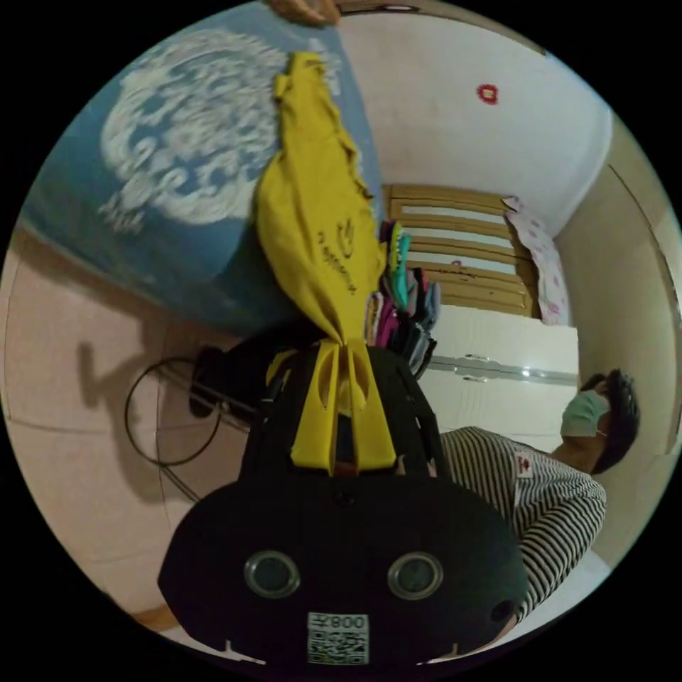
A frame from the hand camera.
**Question:** Guess how far pixel (498, 393) is from the lens. I need it in feet. A rough figure will do. Tell me briefly.
**Answer:** Around 6ft.

**Question:** For this image, is pixel (474, 271) less than 5.3ft away from the camera? Return a boolean.
**Answer:** False

**Question:** is the camera less than 3.2ft away from pixel (466, 265)
Return a boolean.
**Answer:** False

